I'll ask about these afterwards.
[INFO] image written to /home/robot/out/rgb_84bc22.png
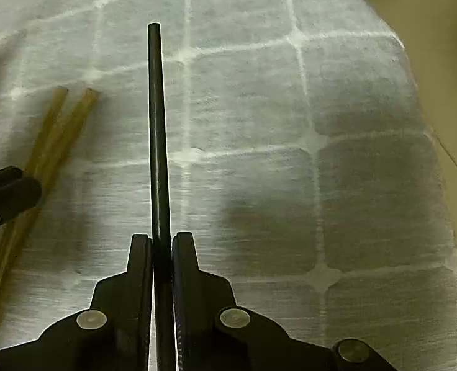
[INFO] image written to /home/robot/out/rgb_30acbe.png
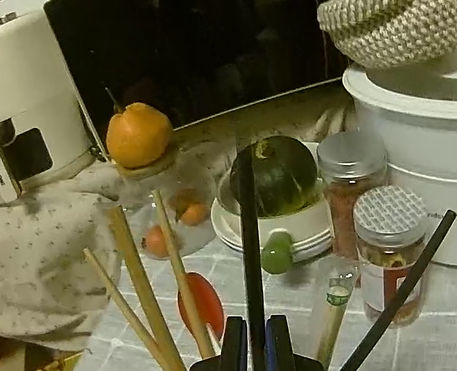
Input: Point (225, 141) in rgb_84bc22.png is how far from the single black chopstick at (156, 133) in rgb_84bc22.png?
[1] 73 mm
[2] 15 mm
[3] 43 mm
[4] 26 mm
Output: 1
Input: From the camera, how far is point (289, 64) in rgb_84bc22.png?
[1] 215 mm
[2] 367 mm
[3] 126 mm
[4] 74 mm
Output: 1
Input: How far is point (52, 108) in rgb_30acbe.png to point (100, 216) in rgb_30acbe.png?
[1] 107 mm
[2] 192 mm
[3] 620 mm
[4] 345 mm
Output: 2
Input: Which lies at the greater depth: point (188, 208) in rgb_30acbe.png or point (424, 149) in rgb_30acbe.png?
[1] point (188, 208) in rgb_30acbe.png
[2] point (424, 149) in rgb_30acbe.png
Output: 1
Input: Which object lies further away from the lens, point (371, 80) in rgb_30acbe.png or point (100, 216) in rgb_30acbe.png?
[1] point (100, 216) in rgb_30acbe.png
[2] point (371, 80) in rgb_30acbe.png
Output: 1
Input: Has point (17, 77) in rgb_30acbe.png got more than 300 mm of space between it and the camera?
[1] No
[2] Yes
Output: 2
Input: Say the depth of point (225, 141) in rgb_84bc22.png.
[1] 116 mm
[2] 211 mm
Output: 2
